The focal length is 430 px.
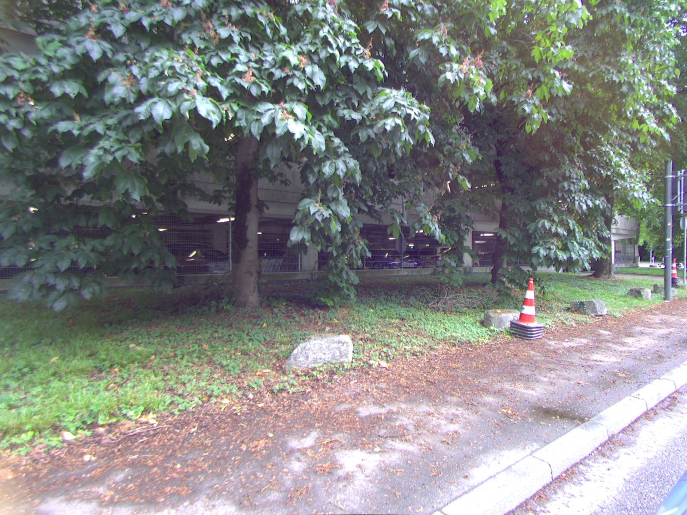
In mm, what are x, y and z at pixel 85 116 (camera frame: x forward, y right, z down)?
(3606, -2119, -1114)

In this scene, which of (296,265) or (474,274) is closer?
(296,265)

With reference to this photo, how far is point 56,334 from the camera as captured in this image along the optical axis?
5.17m

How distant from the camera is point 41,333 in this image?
5196 mm

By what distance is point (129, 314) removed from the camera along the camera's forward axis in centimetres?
630

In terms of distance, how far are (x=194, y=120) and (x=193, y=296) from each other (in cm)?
542

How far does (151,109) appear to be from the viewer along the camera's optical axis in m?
2.77

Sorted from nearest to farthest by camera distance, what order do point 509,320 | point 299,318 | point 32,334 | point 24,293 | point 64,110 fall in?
point 64,110, point 24,293, point 32,334, point 299,318, point 509,320

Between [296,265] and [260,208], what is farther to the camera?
[296,265]

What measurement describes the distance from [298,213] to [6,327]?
408 cm

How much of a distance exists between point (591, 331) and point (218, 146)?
6.89 meters

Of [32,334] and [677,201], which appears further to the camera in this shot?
[677,201]

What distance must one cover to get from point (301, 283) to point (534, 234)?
657 cm

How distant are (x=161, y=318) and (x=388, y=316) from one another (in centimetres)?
370

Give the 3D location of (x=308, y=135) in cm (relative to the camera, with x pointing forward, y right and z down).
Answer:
(324, -26, -89)

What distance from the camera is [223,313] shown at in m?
6.71

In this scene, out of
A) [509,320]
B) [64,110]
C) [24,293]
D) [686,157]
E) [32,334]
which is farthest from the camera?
[686,157]

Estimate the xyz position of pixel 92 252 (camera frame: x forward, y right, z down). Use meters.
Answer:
(4.53, -2.59, -0.05)

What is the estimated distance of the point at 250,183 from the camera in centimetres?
710

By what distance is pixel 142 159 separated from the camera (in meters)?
3.76

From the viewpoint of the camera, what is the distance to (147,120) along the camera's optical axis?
135 inches

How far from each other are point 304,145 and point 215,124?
678 mm

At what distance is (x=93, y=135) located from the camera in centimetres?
353
